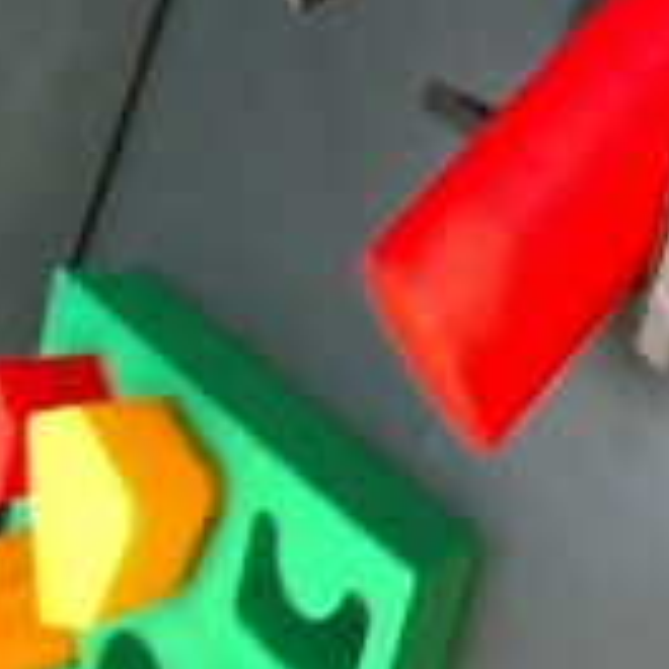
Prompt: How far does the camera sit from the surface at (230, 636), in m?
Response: 0.341 m

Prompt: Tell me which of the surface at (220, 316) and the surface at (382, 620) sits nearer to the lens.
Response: the surface at (382, 620)

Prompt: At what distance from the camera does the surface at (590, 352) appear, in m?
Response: 0.291 m

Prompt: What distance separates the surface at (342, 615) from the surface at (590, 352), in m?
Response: 0.146 m

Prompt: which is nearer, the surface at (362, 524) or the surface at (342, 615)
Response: the surface at (362, 524)

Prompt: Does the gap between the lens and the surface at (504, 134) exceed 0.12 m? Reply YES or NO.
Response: YES

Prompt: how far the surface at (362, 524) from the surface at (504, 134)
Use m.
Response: 0.145 m

